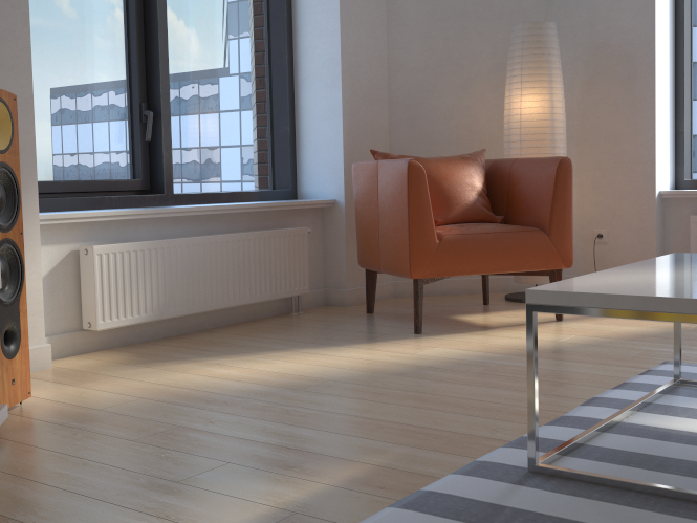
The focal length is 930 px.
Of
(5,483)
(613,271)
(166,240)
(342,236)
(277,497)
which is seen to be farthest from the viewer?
(342,236)

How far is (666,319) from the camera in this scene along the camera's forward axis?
1966 millimetres

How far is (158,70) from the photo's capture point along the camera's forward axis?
4.51 m

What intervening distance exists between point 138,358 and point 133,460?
4.70 feet

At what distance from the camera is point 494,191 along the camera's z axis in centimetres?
486

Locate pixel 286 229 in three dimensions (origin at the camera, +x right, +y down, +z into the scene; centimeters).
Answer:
(-32, -17, 484)

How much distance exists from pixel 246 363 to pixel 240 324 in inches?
39.7

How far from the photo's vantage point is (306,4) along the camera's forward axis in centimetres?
520

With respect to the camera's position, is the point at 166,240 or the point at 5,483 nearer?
the point at 5,483

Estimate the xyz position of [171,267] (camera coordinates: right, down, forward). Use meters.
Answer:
(-0.80, 0.03, 4.21)

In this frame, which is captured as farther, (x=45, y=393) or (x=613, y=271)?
(x=45, y=393)

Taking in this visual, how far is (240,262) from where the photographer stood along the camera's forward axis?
4.57 metres

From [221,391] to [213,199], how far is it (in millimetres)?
1830

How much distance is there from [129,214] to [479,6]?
2.61 meters

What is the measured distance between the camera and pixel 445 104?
5512 mm

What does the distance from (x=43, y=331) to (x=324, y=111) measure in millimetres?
2177

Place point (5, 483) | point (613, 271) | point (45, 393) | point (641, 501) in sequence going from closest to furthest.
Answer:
point (641, 501) → point (5, 483) → point (613, 271) → point (45, 393)

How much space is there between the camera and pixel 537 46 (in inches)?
199

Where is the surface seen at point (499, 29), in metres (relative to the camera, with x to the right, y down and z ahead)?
(0.90, -1.38, 5.52)

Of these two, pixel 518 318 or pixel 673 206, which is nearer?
pixel 518 318

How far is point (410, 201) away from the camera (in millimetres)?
4134

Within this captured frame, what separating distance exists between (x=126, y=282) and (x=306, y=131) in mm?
1675

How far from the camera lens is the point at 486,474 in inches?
86.0
